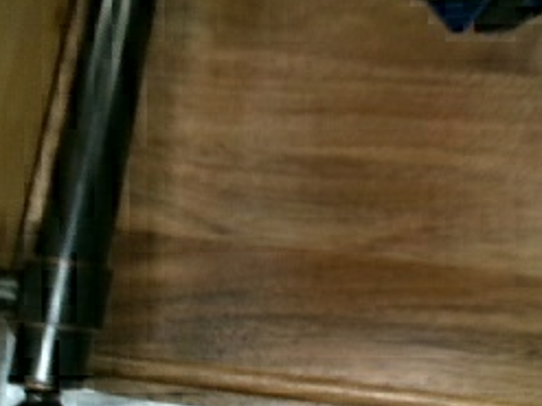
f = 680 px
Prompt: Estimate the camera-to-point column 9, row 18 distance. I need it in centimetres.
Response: about 26.0 cm

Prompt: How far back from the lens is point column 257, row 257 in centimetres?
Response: about 27.5 cm

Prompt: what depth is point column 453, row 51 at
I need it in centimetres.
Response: about 28.8 cm

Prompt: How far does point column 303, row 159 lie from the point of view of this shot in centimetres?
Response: about 28.3 cm

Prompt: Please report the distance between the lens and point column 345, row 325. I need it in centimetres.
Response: about 26.3 cm

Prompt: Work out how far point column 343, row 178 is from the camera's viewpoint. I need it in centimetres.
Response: about 27.9 cm

